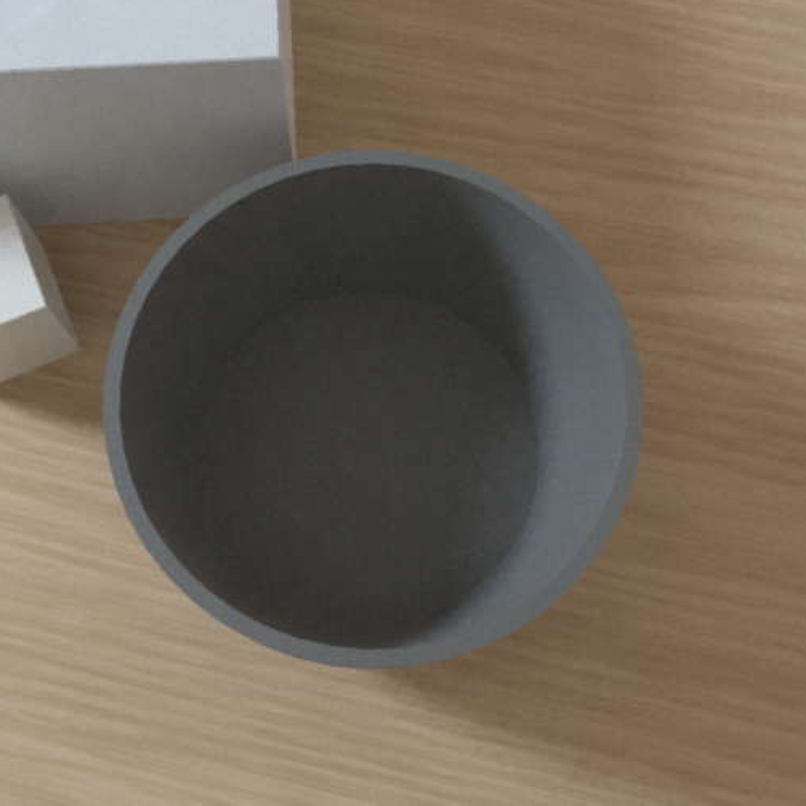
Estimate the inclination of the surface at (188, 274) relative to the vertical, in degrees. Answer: 2°
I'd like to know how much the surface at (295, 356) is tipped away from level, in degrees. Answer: 0°
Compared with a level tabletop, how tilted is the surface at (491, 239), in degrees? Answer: 85°
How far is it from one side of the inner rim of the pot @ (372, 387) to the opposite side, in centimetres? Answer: 12 cm
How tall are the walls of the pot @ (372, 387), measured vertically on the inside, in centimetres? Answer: 6 cm
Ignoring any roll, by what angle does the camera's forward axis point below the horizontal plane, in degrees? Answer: 74°
